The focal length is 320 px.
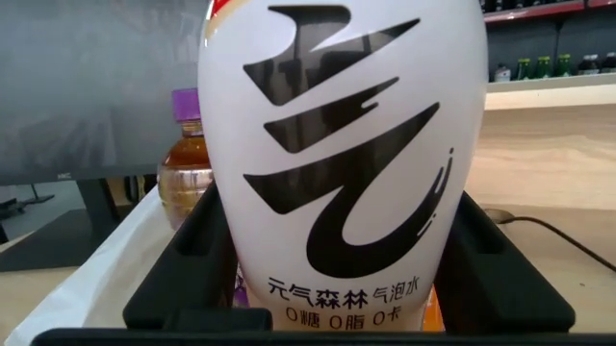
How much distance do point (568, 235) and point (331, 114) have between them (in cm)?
45.0

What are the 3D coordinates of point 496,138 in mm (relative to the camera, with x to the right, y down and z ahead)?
(265, -49, 437)

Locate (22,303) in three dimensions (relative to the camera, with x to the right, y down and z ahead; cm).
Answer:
(-35.1, 16.0, 38.7)

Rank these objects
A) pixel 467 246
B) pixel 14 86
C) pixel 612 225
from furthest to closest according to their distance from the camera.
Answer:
pixel 14 86 → pixel 612 225 → pixel 467 246

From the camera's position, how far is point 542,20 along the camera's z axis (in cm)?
153.7

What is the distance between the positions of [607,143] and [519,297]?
0.48m

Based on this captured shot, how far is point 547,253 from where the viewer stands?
347mm

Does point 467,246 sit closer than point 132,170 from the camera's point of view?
Yes

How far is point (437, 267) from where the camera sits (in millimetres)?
89

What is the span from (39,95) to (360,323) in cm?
61.2

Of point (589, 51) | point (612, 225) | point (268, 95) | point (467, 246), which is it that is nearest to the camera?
point (268, 95)

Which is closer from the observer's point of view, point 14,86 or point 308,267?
point 308,267

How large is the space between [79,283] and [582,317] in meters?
0.37

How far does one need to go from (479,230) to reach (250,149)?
67mm

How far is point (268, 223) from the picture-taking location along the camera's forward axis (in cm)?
7.2

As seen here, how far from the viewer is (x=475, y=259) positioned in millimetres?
77

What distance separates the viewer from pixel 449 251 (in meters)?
0.09

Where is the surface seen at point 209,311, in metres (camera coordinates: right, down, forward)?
(-0.019, 0.027, 0.062)

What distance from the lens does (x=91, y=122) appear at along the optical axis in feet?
1.56

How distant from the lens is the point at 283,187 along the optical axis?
0.07 m

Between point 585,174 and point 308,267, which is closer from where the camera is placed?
point 308,267

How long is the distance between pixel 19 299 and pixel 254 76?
0.52m

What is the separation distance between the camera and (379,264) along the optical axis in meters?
0.07
